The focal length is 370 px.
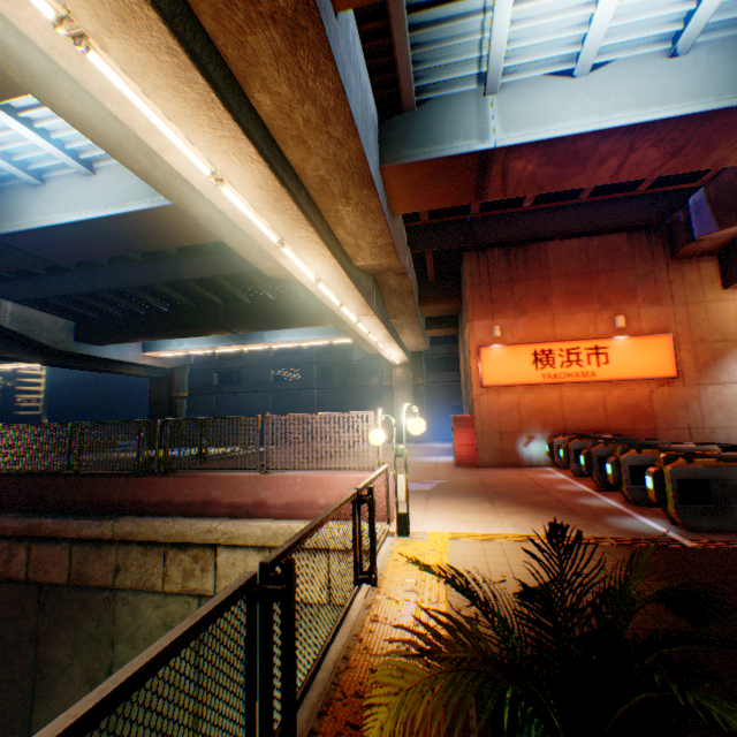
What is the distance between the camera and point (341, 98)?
5531 millimetres

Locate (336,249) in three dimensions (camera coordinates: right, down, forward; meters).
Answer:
(-0.84, -3.16, 9.77)

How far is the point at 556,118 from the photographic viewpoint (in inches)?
301

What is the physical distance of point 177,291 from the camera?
20.4 metres

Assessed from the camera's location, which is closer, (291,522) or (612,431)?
(291,522)

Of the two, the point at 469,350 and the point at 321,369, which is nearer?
the point at 469,350

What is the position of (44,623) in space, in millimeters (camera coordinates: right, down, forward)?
(-7216, 5678, 8203)

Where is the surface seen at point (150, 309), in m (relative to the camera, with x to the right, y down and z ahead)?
(-13.48, -3.66, 22.77)

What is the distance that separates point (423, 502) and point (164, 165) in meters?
8.85

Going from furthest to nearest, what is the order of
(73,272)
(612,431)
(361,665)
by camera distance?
(73,272) > (612,431) > (361,665)

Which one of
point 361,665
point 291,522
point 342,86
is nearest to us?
point 361,665

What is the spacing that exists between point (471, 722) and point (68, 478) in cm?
1028

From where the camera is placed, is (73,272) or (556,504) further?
(73,272)

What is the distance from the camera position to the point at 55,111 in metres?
5.59

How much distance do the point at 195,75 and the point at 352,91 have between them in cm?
260

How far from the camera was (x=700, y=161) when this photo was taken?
27.9 ft

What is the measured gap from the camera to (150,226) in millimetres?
10484

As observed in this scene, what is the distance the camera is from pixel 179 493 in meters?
8.09

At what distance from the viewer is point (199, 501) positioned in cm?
796

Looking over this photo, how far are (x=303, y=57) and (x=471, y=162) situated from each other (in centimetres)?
470

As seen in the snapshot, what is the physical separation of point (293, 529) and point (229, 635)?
5.38 m

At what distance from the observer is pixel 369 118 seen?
7395mm

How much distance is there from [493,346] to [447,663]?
45.4 feet
